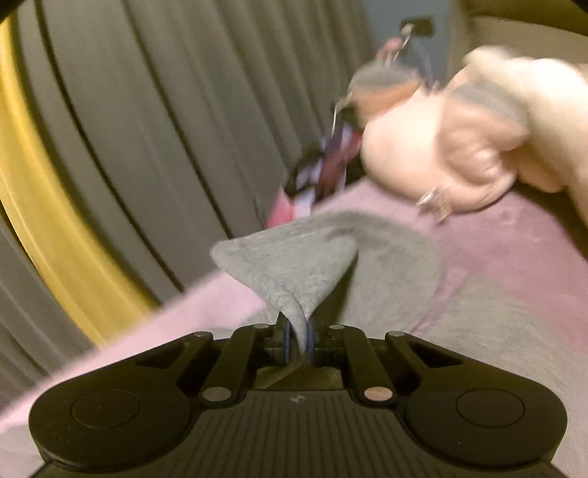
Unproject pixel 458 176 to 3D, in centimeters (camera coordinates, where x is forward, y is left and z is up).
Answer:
(27.4, -18.9, 8.6)

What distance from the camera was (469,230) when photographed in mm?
277

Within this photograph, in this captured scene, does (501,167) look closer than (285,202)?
Yes

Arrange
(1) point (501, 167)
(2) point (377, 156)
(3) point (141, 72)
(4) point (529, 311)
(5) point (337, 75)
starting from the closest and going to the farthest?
(4) point (529, 311) < (1) point (501, 167) < (2) point (377, 156) < (3) point (141, 72) < (5) point (337, 75)

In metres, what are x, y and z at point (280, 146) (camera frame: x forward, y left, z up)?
(1.040, 0.068, 0.413)

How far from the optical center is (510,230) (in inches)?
10.11

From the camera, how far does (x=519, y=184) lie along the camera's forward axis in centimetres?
30.8

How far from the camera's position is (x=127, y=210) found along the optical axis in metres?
0.80

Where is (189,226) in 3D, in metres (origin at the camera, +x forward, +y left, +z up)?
(0.956, 0.400, 0.084)

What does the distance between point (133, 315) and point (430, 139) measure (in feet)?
3.48

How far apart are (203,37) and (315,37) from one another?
0.47 meters

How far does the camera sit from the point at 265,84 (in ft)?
2.96

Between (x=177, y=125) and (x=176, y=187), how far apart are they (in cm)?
22.0

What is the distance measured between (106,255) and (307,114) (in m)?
0.95

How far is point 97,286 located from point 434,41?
1.62m

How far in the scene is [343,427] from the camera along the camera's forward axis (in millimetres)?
46

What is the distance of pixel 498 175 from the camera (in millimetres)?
269

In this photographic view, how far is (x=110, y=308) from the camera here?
824mm

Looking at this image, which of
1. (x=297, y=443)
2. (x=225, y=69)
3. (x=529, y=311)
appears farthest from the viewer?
(x=225, y=69)

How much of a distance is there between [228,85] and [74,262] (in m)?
0.82

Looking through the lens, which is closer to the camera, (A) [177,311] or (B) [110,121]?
(A) [177,311]

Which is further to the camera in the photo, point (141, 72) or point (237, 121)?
point (237, 121)

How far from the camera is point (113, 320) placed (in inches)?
33.22
